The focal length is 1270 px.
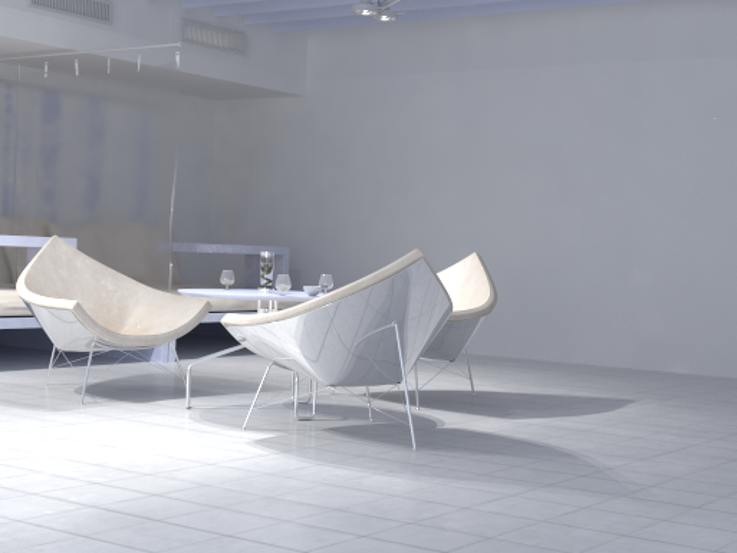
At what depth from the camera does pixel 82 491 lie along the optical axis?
373cm

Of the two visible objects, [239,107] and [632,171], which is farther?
[239,107]

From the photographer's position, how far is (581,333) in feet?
29.9

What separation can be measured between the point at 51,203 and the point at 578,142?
3.70 meters

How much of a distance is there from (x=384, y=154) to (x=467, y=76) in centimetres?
93

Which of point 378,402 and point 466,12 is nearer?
point 378,402

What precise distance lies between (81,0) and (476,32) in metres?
2.94

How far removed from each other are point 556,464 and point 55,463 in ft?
5.76

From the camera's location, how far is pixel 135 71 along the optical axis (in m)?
8.09

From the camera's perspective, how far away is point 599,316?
9.02m

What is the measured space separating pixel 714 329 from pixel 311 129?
377 centimetres

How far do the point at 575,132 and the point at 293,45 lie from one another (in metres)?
2.58

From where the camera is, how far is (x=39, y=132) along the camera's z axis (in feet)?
28.2

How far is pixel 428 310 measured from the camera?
16.3ft

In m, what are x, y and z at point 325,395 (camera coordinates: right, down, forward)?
(-0.22, 0.61, 6.46)

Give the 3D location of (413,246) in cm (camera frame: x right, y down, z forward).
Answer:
(35, -23, 993)

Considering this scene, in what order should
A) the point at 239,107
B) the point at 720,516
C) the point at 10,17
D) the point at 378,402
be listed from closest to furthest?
the point at 720,516 < the point at 378,402 < the point at 10,17 < the point at 239,107

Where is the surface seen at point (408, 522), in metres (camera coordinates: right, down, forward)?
(0.11, 0.68, 3.50)

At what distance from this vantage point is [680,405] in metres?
6.65

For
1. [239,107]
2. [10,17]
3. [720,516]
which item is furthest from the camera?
[239,107]

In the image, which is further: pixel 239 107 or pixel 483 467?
pixel 239 107

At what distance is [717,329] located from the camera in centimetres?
852

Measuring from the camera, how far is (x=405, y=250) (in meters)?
9.97
